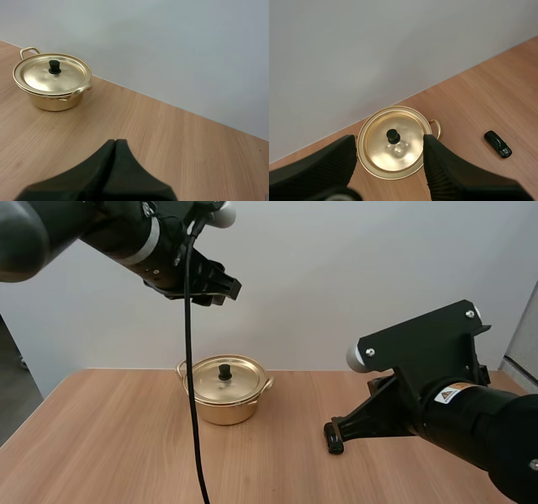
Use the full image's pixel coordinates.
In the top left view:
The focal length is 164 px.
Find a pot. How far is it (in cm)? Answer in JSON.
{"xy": [52, 83], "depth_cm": 36.2}
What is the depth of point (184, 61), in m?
0.43
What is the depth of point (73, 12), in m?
0.43
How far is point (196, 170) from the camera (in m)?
0.38
